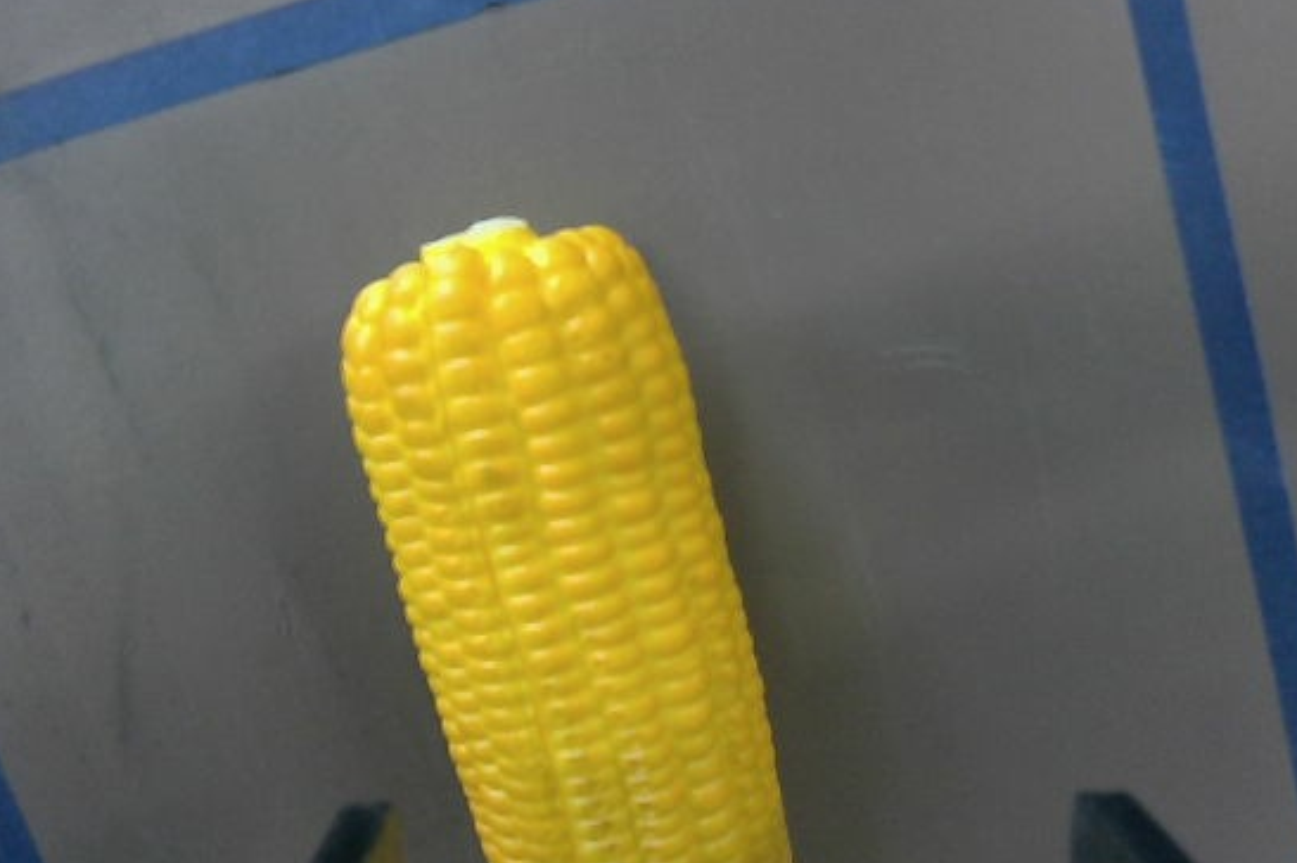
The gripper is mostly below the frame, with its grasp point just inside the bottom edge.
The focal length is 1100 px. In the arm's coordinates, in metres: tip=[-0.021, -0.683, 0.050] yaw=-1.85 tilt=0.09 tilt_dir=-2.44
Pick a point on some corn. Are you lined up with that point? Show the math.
Corn: pixel (518, 378)
Where the gripper would land: (726, 823)
Error right in the picture ≈ -0.028 m
Error up in the picture ≈ 0.066 m
Picture right, in the arm's axes = (cos(yaw), sin(yaw)) = (cos(-1.85), sin(-1.85)) = (-0.276, -0.961)
Picture up, in the arm's axes = (-sin(yaw), cos(yaw)) = (0.961, -0.276)
Move = error right × picture right + error up × picture up = -0.028 × (-0.276, -0.961) + 0.066 × (0.961, -0.276) = (0.071, 0.009) m
Goal = tip + move = (-0.021, -0.683) + (0.071, 0.009) = (0.050, -0.674) m
Length of the move = √(0.071² + 0.009²) = 0.072 m
Lined up (within 0.02 m)? 0.072 ≥ 0.02, so no
